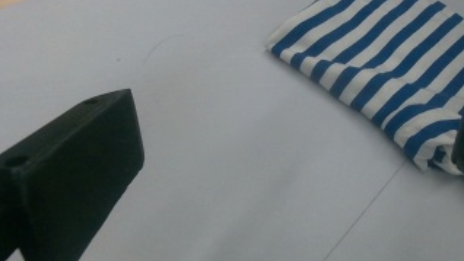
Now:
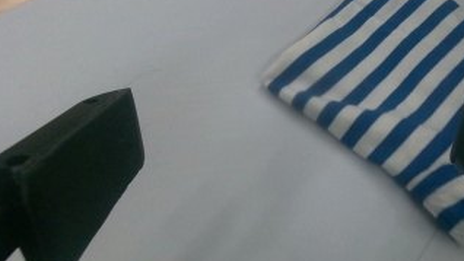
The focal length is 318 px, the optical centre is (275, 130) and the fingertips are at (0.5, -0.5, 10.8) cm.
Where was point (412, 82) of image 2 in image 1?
[390, 49]
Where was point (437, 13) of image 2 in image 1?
out of view
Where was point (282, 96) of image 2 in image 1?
[282, 57]
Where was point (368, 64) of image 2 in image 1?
[354, 35]
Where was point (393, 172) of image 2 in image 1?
[370, 115]
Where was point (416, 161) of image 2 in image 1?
[388, 103]
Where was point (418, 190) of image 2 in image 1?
[389, 126]
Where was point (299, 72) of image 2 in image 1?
[296, 38]
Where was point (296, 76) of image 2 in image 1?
[295, 41]
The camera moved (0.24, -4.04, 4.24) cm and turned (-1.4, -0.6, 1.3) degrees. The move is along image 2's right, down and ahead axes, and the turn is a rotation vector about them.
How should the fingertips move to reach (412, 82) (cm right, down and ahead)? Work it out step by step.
In image 1: (390, 49)
Lens distortion: small
Without the rotation = (390, 49) rotated by (1.4, 0.6, -1.3) degrees = (393, 38)
Disparity in y = 38 − 82 = -44 px
Pixels from centre = 38 − 130 = -92 px
Depth = (focal length × move down − pixels from centre × move ahead) / disparity = (318 × (-4.04) − (-92) × 4.24) / (-44) = (-1284.72 − (-390.08)) / (-44) = -894.64 / (-44) = 20.3 cm
Right of the camera = (x − centre x) × depth / focal length = (412 − 275) × 20.3 / 318 = 8.7 cm
Down from the camera = (y − centre y) × depth / focal length = (82 − 130) × 20.3 / 318 = -3.1 cm
From the fingertips = (right, down, depth) − fingertips = (8.7, -3.1, 20.3) − (0.5, -0.5, 10.8) = (8.2, -2.6, 9.5) cm
Would closing now pinch that exact spot? no
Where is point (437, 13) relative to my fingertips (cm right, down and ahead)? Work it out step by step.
In image 1: out of view, so can't triangulate
Depth ≈ 21.9 cm
Right of the camera = (x − centre x) × depth / focal length = (437 − 275) × 21.9 / 318 = 11.2 cm
Down from the camera = (y − centre y) × depth / focal length = (13 − 130) × 21.9 / 318 = -8.1 cm
From the fingertips = (right, down, depth) − fingertips = (11.2, -8.1, 21.9) − (0.5, -0.5, 10.8) = (10.7, -7.6, 11.1) cm
Would closing now pinch that exact spot? no
